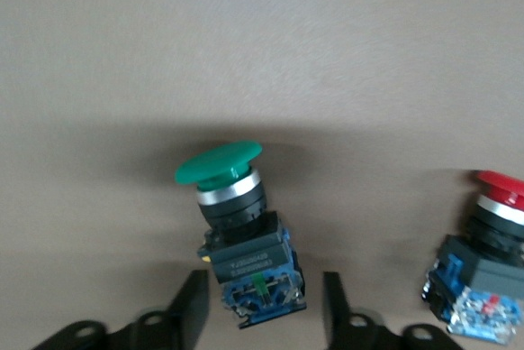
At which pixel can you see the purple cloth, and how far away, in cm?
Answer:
Can't see any purple cloth
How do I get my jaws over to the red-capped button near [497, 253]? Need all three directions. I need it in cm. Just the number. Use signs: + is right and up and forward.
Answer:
(+11.0, +1.7, +0.3)
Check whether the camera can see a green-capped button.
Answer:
Yes
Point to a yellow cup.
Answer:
No yellow cup in view
